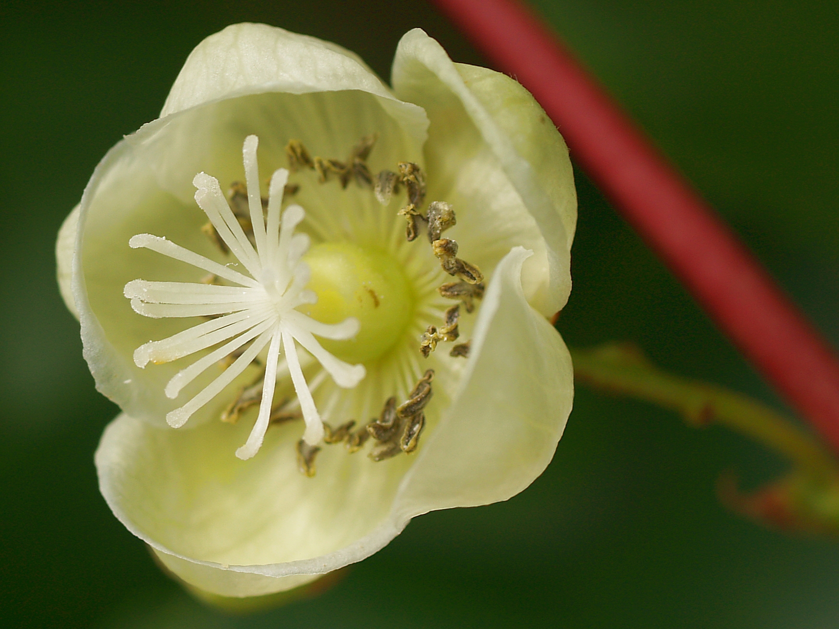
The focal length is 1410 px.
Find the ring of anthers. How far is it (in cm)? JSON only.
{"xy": [446, 250], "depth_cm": 4.7}
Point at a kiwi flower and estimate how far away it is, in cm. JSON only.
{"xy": [320, 304], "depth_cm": 4.7}
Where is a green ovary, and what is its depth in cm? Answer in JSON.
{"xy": [359, 298], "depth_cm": 4.8}
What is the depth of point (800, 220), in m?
0.062
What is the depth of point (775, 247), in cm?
6.3
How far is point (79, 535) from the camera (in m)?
0.061
